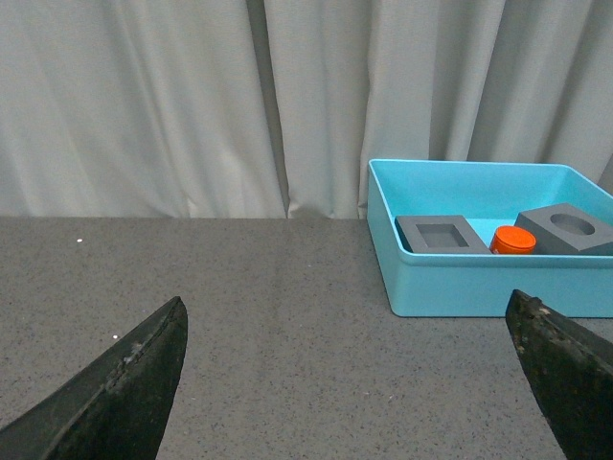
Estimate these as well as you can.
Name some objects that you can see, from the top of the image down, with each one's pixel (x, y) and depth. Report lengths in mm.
gray curtain: [233, 108]; 532 mm
gray block with hole: [558, 229]; 475 mm
gray block with hole: [419, 234]; 454 mm
orange cylinder: [507, 239]; 476 mm
blue plastic bin: [395, 302]; 450 mm

